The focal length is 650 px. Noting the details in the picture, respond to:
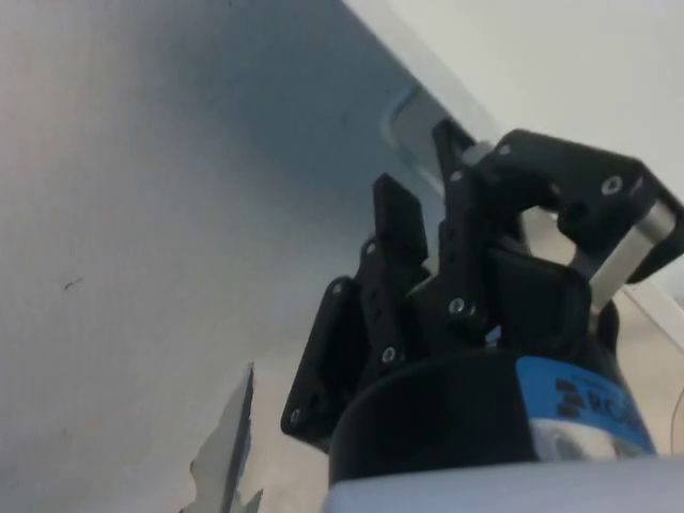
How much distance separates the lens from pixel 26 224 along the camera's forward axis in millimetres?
486

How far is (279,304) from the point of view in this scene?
1.735 feet

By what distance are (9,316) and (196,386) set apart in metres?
0.151

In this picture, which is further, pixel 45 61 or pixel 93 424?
pixel 93 424

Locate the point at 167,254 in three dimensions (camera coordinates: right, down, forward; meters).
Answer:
(-0.137, -0.010, 0.506)

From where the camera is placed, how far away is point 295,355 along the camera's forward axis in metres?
0.542

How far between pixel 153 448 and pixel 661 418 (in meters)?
0.458

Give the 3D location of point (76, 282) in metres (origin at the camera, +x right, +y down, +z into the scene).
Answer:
(-0.205, 0.011, 0.502)

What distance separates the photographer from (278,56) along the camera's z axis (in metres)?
0.481

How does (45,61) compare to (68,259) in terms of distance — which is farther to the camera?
(68,259)

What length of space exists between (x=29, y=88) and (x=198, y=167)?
0.415 feet

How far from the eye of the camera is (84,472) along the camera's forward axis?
541 mm

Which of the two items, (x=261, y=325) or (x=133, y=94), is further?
(x=261, y=325)

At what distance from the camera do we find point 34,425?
1.725ft

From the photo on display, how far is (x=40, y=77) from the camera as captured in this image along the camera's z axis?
1.516ft

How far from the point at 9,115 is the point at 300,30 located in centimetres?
21.7

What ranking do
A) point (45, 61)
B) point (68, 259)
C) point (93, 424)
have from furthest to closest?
point (93, 424) > point (68, 259) > point (45, 61)

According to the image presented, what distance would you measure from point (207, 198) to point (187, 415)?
18.3cm

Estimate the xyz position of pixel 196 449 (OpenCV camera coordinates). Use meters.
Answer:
(-0.125, 0.153, 0.550)

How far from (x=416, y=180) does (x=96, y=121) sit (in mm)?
244

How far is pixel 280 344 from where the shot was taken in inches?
21.18

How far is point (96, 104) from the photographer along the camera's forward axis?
472 mm

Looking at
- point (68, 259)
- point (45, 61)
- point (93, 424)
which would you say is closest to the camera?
point (45, 61)
